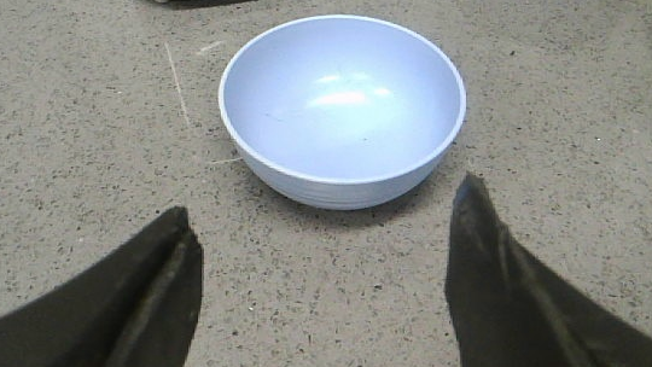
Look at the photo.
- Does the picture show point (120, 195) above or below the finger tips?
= above
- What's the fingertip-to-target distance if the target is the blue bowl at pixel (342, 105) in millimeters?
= 263
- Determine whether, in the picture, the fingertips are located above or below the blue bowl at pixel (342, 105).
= below
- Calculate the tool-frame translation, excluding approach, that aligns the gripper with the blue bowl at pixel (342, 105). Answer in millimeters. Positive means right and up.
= [8, -50]
